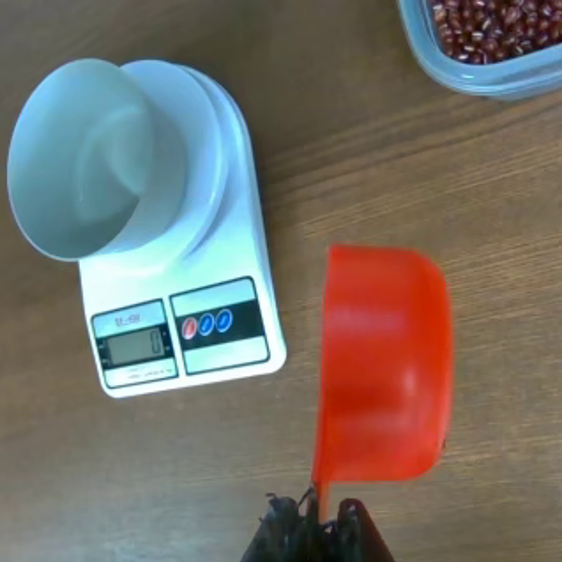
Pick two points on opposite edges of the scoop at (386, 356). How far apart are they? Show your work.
Actual size ≈ 4.1 cm
Edge pixels: (379, 479), (393, 250)
Apparent size = sqrt((393 - 379)^2 + (479 - 250)^2) = 229 px
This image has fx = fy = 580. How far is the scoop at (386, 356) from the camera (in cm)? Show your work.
Distance from the camera = focal length * actual size / apparent size = 580 * 4.1 / 229 = 10.4 cm
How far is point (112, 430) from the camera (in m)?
0.439
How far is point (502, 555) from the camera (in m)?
0.318
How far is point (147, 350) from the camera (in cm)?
40.4
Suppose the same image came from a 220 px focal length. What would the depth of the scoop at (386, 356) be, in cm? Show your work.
Distance from the camera = focal length * actual size / apparent size = 220 * 4.1 / 229 = 3.9 cm
